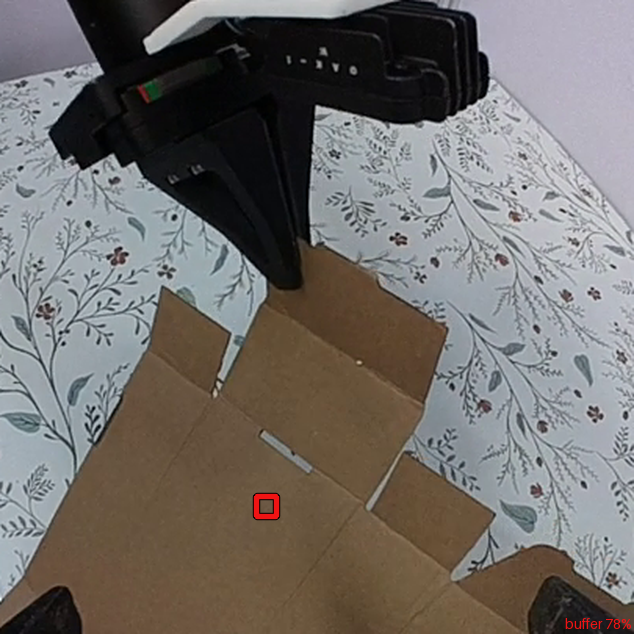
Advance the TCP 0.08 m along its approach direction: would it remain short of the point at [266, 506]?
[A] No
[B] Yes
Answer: [B]
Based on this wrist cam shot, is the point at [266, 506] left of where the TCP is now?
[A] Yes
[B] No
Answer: [A]
